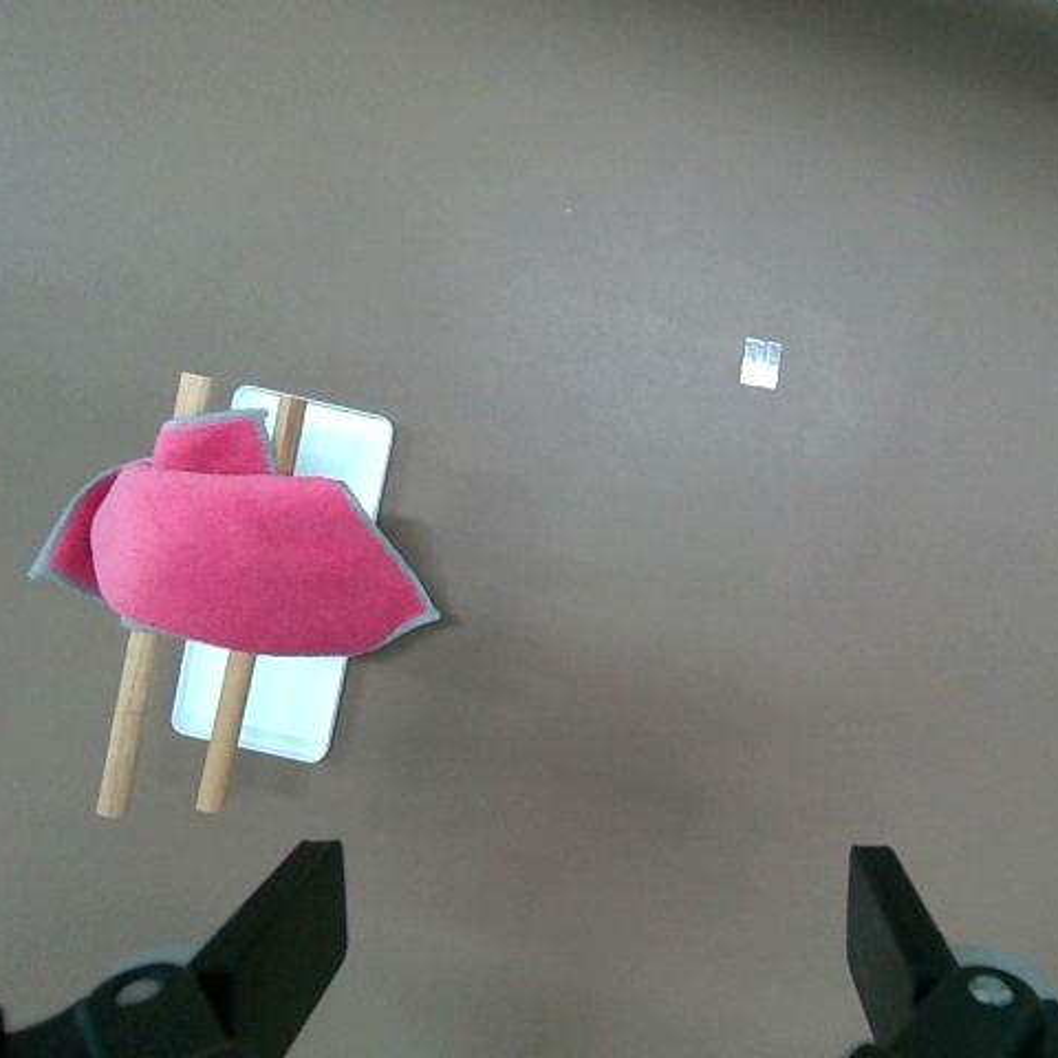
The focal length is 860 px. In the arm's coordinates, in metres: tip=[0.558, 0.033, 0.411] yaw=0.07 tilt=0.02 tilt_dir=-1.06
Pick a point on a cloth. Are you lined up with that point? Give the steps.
Cloth: pixel (214, 549)
Going straight down, the gripper lands at: (635, 566)
Gap right in the picture ≈ -0.210 m
Gap up in the picture ≈ 0.034 m
Picture right, in the arm's axes = (cos(yaw), sin(yaw)) = (cos(0.07), sin(0.07)) = (0.998, 0.070)
Picture up, in the arm's axes = (-sin(yaw), cos(yaw)) = (-0.070, 0.998)
Move = gap right × picture right + gap up × picture up = -0.210 × (0.998, 0.070) + 0.034 × (-0.070, 0.998) = (-0.212, 0.019) m
New position = tip + move = (0.558, 0.033) + (-0.212, 0.019) = (0.346, 0.052) m
Length of the move = √((-0.212)² + 0.019²) = 0.213 m
Lined up (within 0.02 m)? 0.213 ≥ 0.02, so no
